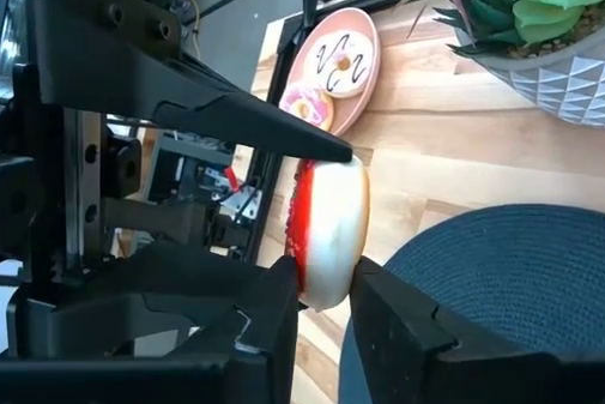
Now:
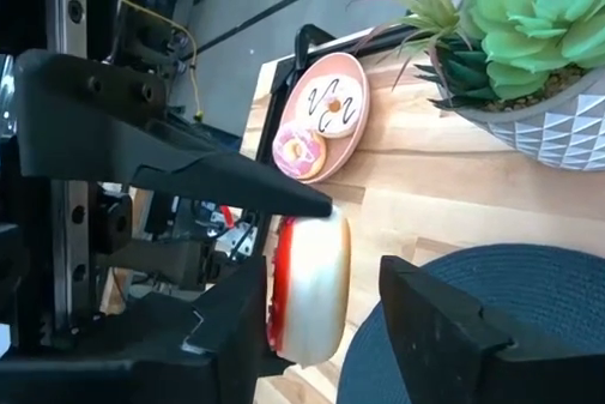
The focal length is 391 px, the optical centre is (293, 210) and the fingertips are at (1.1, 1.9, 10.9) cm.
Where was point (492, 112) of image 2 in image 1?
[515, 59]
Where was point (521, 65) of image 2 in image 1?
[553, 1]
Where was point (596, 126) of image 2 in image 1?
out of view
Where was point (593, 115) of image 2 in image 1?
out of view
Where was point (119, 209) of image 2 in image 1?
[128, 153]
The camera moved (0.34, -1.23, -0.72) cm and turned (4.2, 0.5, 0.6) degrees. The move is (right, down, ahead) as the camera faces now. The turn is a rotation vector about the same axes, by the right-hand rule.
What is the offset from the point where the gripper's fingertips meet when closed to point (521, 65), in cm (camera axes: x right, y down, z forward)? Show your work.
Match in image 1: (553, 1)
Lens distortion: small
Without the rotation = (553, 1) rotated by (-4.2, -0.5, -0.6) degrees = (537, 35)
Shift in y = 35 - 65 = -30 px
Pixels from centre = 35 - 210 = -175 px
Depth = (focal length · move down - pixels from centre · move ahead) / shift = (391 · (-1.23) - (-175) · (-0.72)) / (-30) = (-480.93 - 126) / (-30) = -606.93 / (-30) = 20.2 cm
Right of the camera ≈ 11.9 cm
Down from the camera ≈ -7.6 cm
Offset = (right, down, depth) - fingertips = (11.9, -7.6, 20.2) - (1.1, 1.9, 10.9) = (10.8, -9.5, 9.3) cm
Between the fingers? no
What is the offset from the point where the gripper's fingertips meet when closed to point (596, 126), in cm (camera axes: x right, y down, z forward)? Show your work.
Match in image 1: out of view, so can't triangulate
Depth by eye ≈ 22.9 cm
Right of the camera ≈ 18.0 cm
Down from the camera ≈ -5.0 cm
Offset = (right, down, depth) - fingertips = (18.0, -5.0, 22.9) - (1.1, 1.9, 10.9) = (16.9, -6.9, 12.0) cm
Between the fingers? no
